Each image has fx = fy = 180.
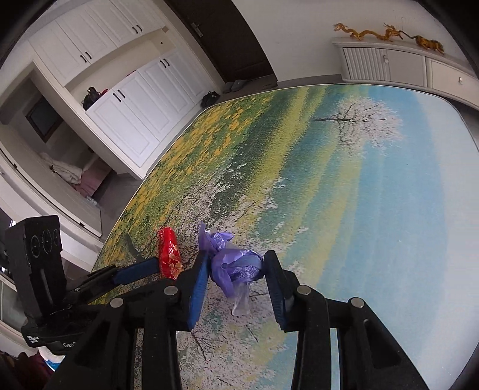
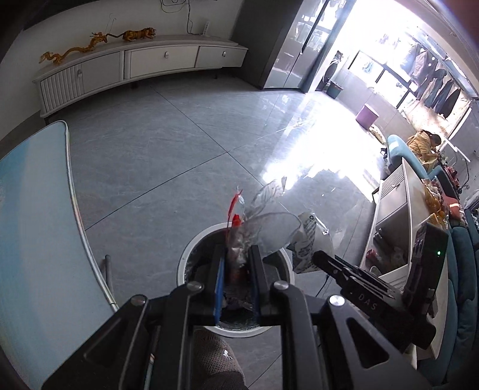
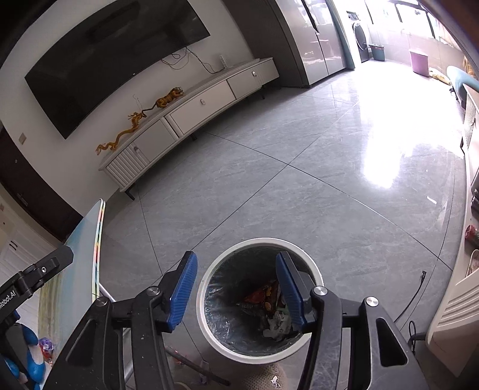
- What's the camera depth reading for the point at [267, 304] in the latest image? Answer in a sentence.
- The range from the camera to the point at [267, 304] in the latest image is 43.0 cm.
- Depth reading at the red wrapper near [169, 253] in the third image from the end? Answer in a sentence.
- Seen from the camera, the red wrapper near [169, 253] in the third image from the end lies at a depth of 17.0 cm.
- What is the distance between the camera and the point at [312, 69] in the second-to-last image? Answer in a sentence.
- The point at [312, 69] in the second-to-last image sits 181.4 cm from the camera.
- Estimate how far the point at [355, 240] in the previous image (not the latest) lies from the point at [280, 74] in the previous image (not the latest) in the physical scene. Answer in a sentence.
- As the crow flies, the point at [280, 74] in the previous image (not the latest) to the point at [355, 240] in the previous image (not the latest) is 169.7 cm.
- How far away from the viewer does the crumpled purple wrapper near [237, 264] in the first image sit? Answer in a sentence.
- The crumpled purple wrapper near [237, 264] in the first image sits 10.1 cm from the camera.
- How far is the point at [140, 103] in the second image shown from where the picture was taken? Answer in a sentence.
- The camera is separated from the point at [140, 103] in the second image shown by 97.7 cm.
